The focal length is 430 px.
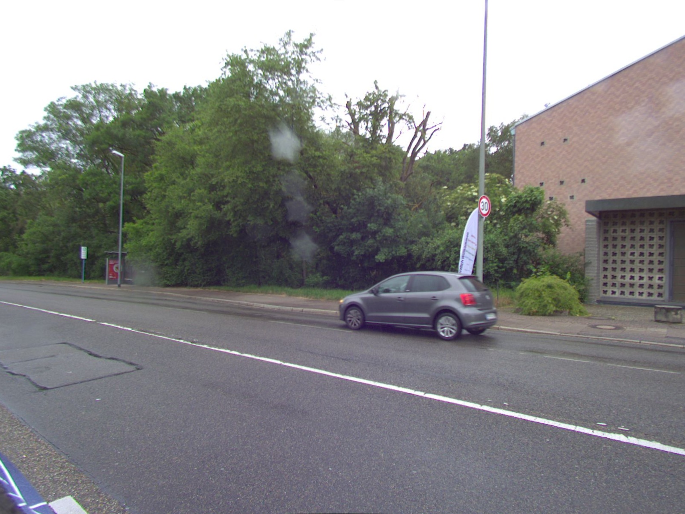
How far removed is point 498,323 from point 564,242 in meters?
15.8

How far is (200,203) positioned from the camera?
26739 mm

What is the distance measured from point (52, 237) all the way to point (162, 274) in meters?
28.4

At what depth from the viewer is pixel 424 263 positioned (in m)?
19.3

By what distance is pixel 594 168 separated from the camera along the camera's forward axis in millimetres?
20848

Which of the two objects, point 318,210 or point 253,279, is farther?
point 253,279

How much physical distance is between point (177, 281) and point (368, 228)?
18888mm

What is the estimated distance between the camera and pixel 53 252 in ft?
154

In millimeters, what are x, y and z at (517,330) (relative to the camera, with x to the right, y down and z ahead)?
(3334, 1353, 8155)

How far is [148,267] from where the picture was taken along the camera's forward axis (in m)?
33.1

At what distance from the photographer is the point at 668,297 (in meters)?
16.1

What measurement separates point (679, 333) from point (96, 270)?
48369mm

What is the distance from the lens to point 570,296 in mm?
12938

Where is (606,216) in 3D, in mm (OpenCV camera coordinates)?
(10751, -1585, 17420)

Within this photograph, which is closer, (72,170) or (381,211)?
(381,211)

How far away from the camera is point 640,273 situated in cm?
1665

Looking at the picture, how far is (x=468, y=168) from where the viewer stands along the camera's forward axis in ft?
170

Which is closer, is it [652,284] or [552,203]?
[652,284]

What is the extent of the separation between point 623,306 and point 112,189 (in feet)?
136

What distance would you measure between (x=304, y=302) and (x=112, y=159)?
43757 mm

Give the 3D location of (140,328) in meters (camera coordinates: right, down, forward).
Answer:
(-4.66, 1.60, 9.83)

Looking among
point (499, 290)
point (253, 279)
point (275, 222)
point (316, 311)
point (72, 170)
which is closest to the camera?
point (499, 290)

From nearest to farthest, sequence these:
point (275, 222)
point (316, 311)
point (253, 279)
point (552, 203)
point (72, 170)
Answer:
point (316, 311) < point (552, 203) < point (275, 222) < point (253, 279) < point (72, 170)
